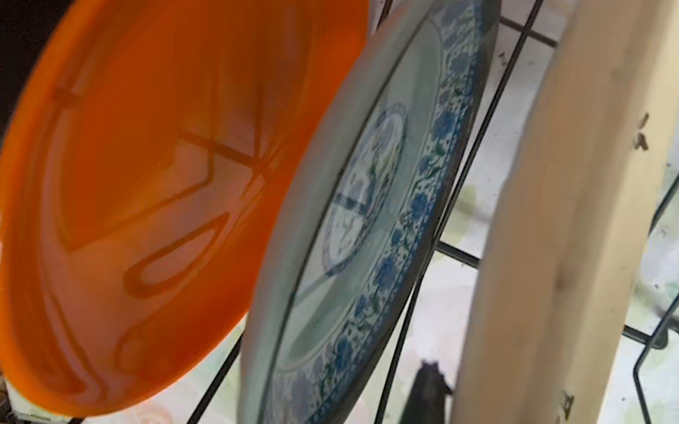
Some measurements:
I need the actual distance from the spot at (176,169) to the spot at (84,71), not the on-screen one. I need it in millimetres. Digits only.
50

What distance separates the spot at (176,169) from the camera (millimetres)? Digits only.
165

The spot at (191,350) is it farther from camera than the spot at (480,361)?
yes

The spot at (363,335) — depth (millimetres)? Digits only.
179

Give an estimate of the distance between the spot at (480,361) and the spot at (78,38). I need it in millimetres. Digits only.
89

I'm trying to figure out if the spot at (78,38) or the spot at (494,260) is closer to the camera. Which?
spot at (494,260)

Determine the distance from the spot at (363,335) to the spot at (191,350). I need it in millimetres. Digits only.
52

